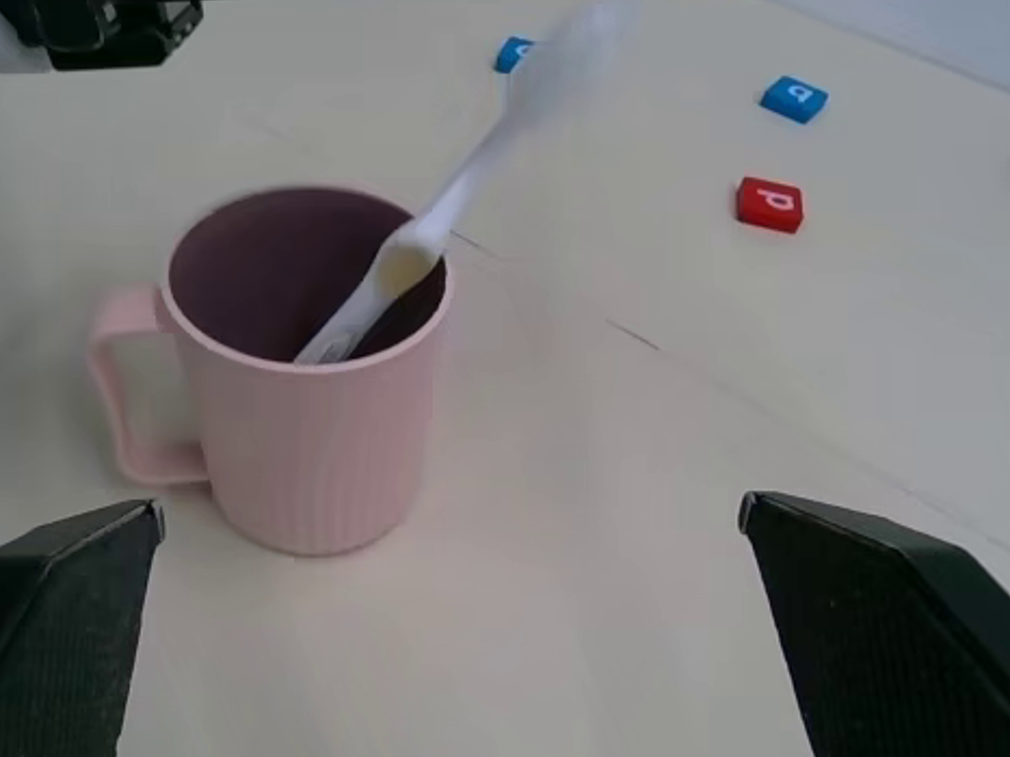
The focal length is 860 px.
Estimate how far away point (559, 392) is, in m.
0.35
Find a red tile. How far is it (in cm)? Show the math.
Location: (773, 204)
Edge pixels: (737, 198), (802, 212)
Size in pixels = √((802 - 737)² + (212 - 198)²) = 66 px
Physical size ≈ 3.3 cm
Depth = focal length × physical size / size in pixels = 860 × 3.3 / 66 = 43.0 cm
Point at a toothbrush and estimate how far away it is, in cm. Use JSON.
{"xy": [455, 195], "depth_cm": 23.1}
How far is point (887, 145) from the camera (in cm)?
49.3
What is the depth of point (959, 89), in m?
0.54
